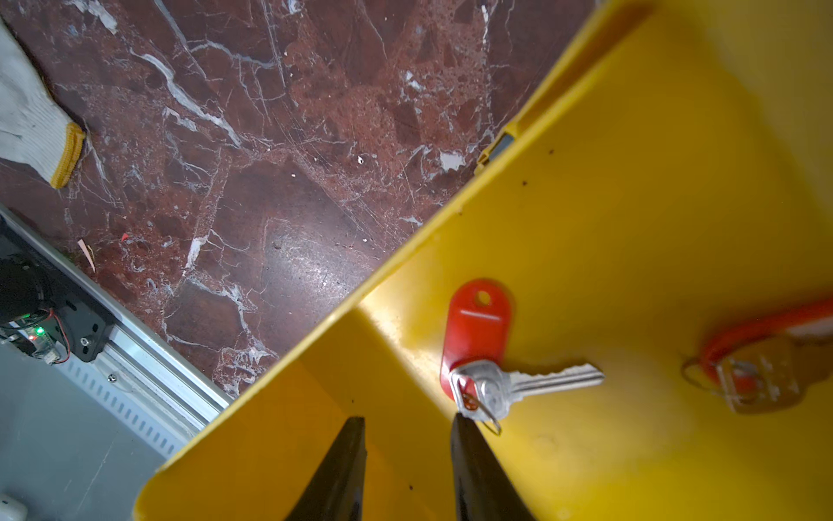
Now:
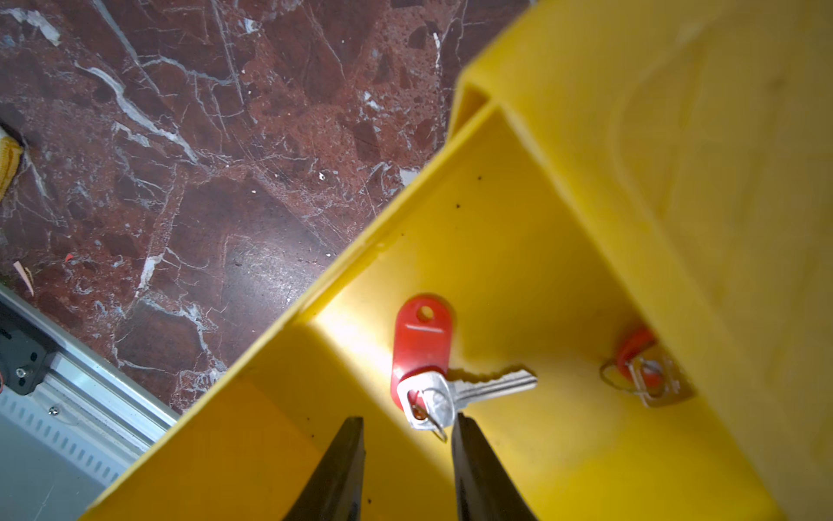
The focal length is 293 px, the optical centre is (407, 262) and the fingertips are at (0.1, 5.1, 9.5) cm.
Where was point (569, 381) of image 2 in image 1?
[643, 378]
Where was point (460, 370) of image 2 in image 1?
[516, 360]
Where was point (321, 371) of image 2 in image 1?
[369, 355]
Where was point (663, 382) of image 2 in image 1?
[758, 387]
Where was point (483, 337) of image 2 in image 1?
[546, 327]
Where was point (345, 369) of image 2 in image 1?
[394, 354]
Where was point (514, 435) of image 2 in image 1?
[572, 432]
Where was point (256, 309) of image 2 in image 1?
[293, 291]
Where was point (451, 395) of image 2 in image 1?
[505, 386]
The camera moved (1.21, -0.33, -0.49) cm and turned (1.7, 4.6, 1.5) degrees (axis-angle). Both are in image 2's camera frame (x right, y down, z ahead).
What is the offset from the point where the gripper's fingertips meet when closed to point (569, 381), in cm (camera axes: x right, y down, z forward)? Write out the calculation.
Match in image 1: (643, 378)
Lens distortion: small
Without the rotation = (643, 378) rotated by (-1.7, -4.6, -1.5) degrees = (612, 375)
Disparity in x = 612 - 569 = 43 px
Pixels from centre = 612 - 407 = 205 px
Depth = (focal length * move right - pixels from centre * move ahead) / disparity = (293 * 1.21 - 205 * (-0.49)) / 43 = (354.53 - (-100.45)) / 43 = 454.98 / 43 = 10.6 cm
Right of the camera ~ 5.9 cm
Down from the camera ~ 4.0 cm
From the fingertips = (right, down, depth) - fingertips = (5.9, 4.0, 10.6) - (0.1, 5.1, 9.5) = (5.8, -1.1, 1.1) cm
Between the fingers? no
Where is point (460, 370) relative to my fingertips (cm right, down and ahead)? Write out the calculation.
Match in image 1: (516, 360)
Lens distortion: small
Without the rotation = (516, 360) rotated by (-1.7, -4.6, -1.5) degrees = (493, 364)
Disparity in x = 493 - 460 = 33 px
Pixels from centre = 493 - 407 = 86 px
Depth = (focal length * move right - pixels from centre * move ahead) / disparity = (293 * 1.21 - 86 * (-0.49)) / 33 = (354.53 - (-42.14)) / 33 = 396.67 / 33 = 12.0 cm
Right of the camera ~ 2.2 cm
Down from the camera ~ 4.1 cm
From the fingertips = (right, down, depth) - fingertips = (2.2, 4.1, 12.0) - (0.1, 5.1, 9.5) = (2.1, -1.0, 2.5) cm
Between the fingers? no
